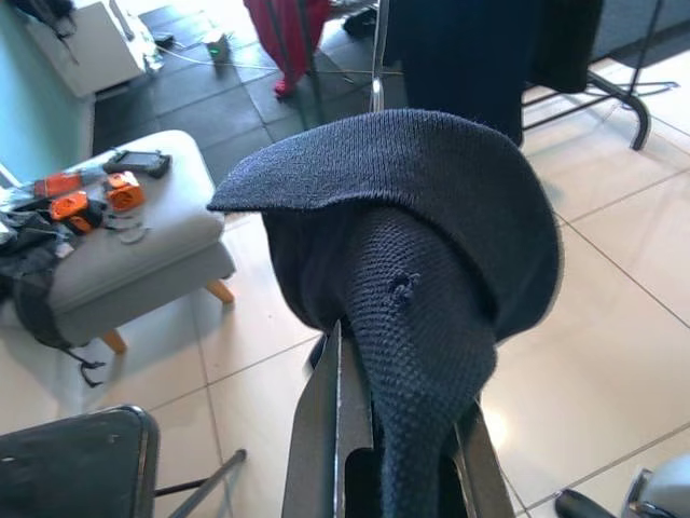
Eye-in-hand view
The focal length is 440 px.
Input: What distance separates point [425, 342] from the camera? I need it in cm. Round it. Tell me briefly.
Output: The distance from the camera to point [425, 342] is 6 cm.
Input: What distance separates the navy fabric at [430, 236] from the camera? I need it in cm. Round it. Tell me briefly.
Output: The distance from the camera to the navy fabric at [430, 236] is 7 cm.
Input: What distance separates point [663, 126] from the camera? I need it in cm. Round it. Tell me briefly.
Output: The distance from the camera to point [663, 126] is 151 cm.
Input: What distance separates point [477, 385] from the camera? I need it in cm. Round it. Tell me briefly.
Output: The distance from the camera to point [477, 385] is 7 cm.
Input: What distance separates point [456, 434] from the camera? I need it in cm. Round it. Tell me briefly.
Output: The distance from the camera to point [456, 434] is 6 cm.
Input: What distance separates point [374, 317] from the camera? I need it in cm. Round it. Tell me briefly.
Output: The distance from the camera to point [374, 317] is 7 cm.
